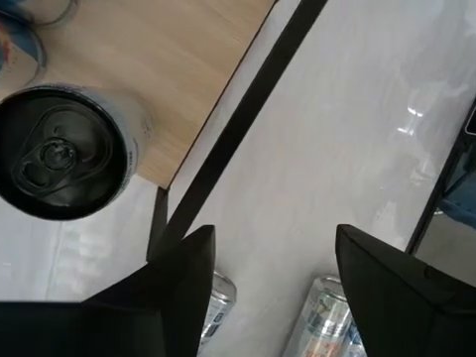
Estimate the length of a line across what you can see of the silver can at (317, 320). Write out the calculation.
Physical size ≈ 5.8 cm
Edges: (301, 313), (346, 332)
Size in the image = √((346 − 301)² + (332 − 313)²) = 49 px
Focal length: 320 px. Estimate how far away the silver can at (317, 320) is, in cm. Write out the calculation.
Distance = focal length × physical size / size in the image = 320 × 5.8 / 49 = 37.9 cm
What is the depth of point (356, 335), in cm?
37.9
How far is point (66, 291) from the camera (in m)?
0.345
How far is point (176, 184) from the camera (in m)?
0.338
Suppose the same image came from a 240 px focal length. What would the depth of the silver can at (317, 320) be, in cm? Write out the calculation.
Distance = focal length × physical size / size in the image = 240 × 5.8 / 49 = 28.4 cm
